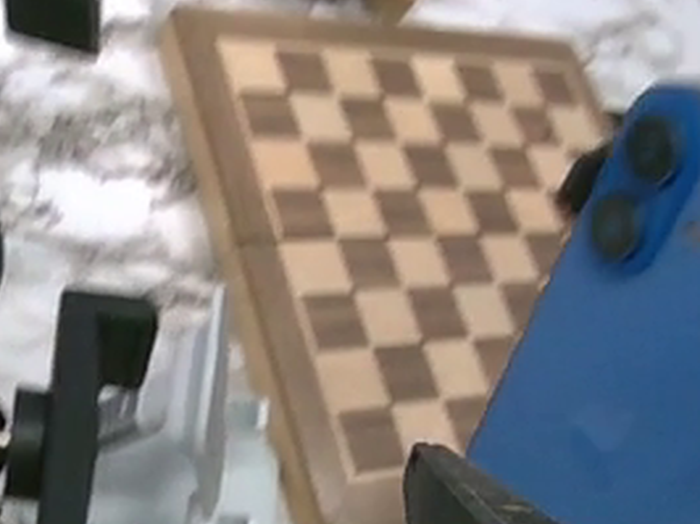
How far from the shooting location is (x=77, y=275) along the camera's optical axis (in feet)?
1.514

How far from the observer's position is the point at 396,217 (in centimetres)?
54.5

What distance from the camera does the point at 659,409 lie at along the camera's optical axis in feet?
0.692

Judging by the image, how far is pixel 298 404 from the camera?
459 mm

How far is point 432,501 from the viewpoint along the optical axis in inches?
5.25

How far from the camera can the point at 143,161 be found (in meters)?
0.512

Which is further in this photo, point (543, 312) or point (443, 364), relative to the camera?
point (443, 364)

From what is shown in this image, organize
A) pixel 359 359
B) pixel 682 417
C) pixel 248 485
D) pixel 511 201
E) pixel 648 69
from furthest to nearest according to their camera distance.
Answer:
pixel 648 69, pixel 511 201, pixel 359 359, pixel 248 485, pixel 682 417

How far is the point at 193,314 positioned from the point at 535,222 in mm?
215

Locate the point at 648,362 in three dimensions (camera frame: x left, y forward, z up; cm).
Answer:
(-5.9, 21.4, -2.0)

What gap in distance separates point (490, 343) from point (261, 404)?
0.159 meters

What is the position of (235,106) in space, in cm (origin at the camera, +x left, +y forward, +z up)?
(5.9, 52.7, 7.8)

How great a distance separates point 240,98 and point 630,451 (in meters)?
0.358

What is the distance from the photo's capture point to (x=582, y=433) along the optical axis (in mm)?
226

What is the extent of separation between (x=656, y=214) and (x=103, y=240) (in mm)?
316

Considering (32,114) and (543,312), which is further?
(32,114)

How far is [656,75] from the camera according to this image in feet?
2.577

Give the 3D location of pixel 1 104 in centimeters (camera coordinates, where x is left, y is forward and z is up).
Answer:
(16.8, 48.6, 7.7)

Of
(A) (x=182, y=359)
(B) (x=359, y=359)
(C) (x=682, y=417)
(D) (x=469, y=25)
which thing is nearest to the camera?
(C) (x=682, y=417)

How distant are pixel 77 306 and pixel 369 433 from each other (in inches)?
9.97

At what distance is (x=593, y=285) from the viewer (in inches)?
9.05

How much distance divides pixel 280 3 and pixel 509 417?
1.402 ft

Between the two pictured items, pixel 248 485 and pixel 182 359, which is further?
pixel 248 485
